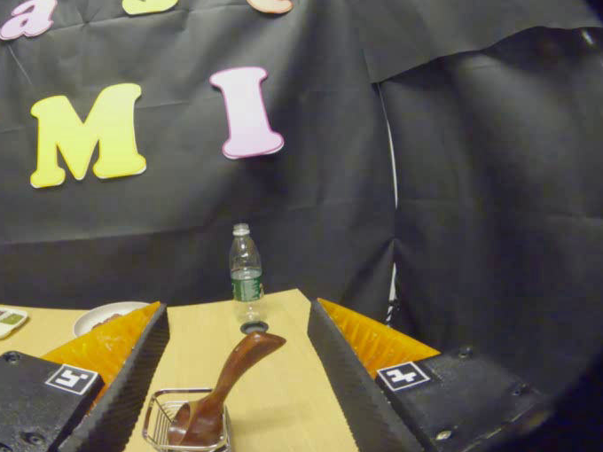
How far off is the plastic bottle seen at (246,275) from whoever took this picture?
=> Roughly 53.0 centimetres from the viewpoint.
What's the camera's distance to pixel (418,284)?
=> The depth is 87.5 centimetres.
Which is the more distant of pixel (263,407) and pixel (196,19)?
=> Pixel (196,19) is further.
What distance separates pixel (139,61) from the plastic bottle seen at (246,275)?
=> Somewhere around 73.2 centimetres.
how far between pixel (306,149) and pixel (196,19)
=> I'd say 60.6 centimetres.
